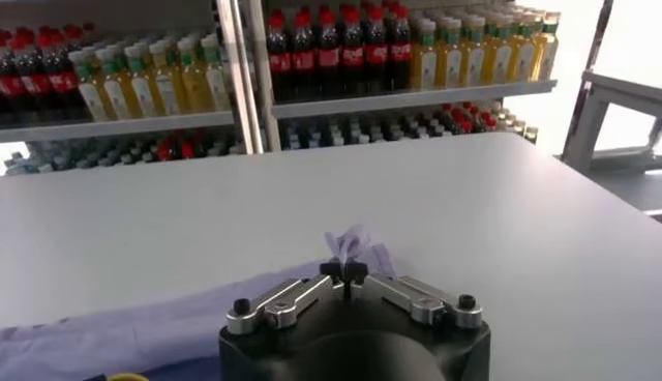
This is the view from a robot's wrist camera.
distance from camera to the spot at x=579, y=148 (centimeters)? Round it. 96 centimeters
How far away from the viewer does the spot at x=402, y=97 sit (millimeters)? 1014 millimeters
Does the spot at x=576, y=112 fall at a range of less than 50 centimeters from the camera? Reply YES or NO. NO
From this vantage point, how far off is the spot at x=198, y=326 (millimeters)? 247 millimeters
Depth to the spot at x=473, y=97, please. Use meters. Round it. 1.03 meters
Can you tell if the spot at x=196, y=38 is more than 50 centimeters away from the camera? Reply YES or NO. YES
